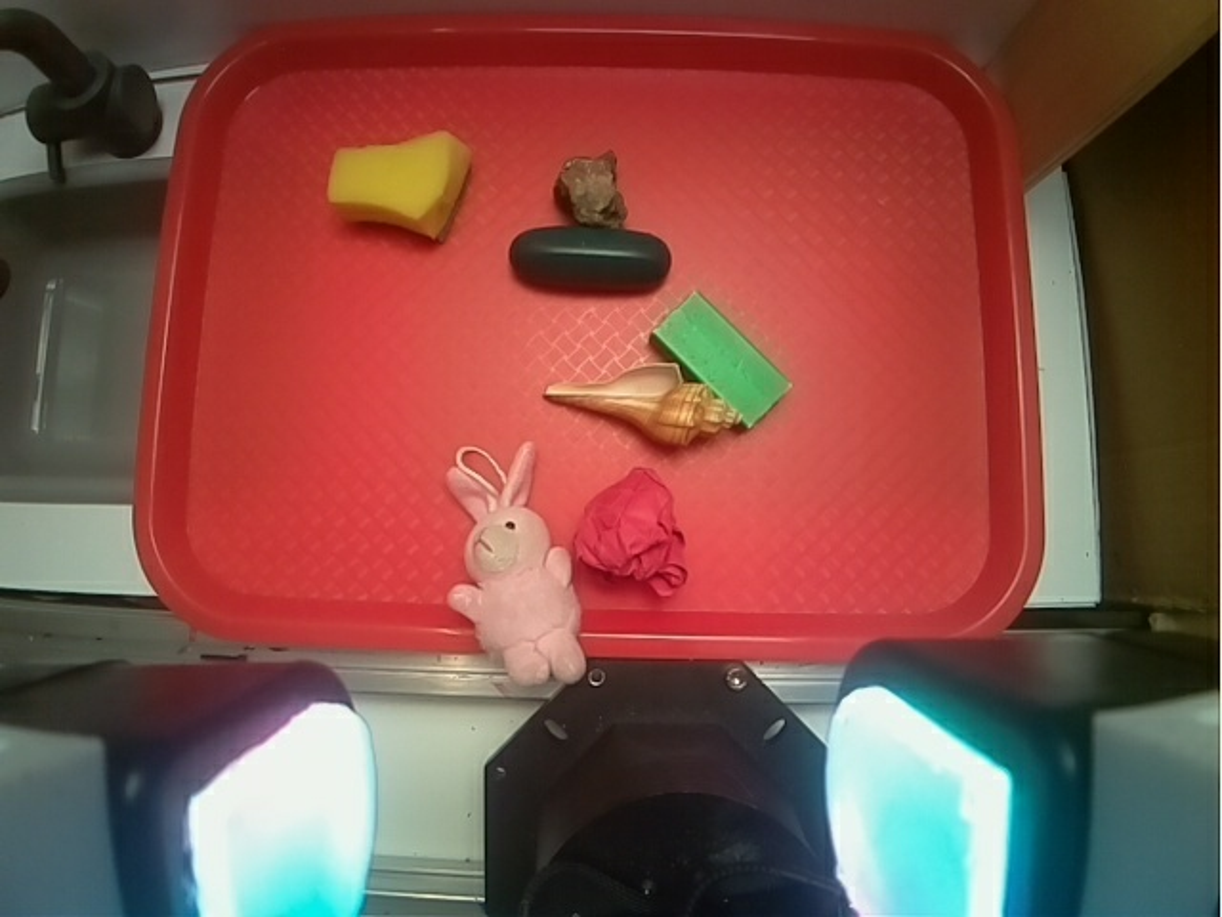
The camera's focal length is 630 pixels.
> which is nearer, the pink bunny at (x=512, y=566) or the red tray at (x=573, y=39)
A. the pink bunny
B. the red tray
A
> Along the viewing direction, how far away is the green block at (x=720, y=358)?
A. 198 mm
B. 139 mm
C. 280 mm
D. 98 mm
C
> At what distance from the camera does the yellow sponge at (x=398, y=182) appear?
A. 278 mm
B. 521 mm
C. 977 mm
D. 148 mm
A
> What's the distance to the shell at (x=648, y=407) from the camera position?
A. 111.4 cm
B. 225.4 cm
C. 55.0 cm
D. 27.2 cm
D
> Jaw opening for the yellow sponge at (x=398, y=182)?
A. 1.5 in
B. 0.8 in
A
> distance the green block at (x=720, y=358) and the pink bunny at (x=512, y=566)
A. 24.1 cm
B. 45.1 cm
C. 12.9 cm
C
